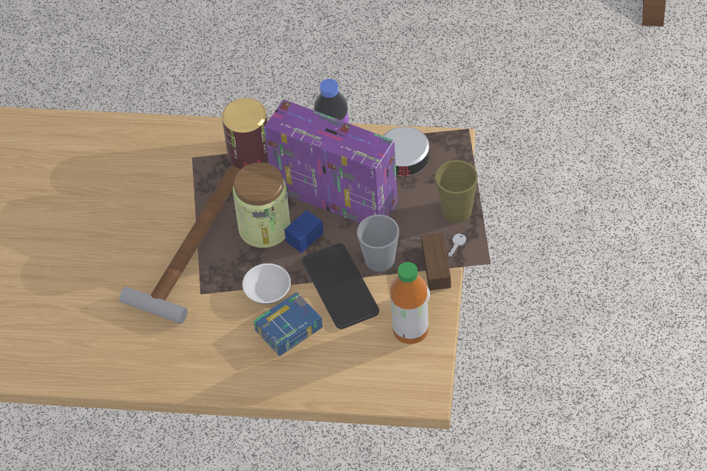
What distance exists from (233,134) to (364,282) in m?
0.34

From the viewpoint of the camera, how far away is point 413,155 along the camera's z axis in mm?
3651

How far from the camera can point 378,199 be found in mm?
3538

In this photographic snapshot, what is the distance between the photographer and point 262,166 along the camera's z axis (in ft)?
11.59

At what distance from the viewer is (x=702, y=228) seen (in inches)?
181.25

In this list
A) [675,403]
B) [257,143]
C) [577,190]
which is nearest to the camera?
[257,143]

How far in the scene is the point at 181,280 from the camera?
11.702 feet

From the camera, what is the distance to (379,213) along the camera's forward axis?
3571 mm

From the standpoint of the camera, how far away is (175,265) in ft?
11.66

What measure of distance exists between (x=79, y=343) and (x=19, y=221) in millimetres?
276

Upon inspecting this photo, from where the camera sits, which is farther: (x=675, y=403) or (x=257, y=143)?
(x=675, y=403)

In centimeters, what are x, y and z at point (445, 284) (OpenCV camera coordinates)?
(14.9, 7.9, 352.0)

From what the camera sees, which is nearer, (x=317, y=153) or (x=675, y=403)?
(x=317, y=153)

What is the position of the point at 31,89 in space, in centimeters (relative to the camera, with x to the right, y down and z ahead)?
(-72.5, -32.9, 492.6)

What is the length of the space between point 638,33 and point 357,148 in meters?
1.60

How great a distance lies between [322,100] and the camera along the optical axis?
3.61 meters

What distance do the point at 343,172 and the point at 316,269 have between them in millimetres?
166
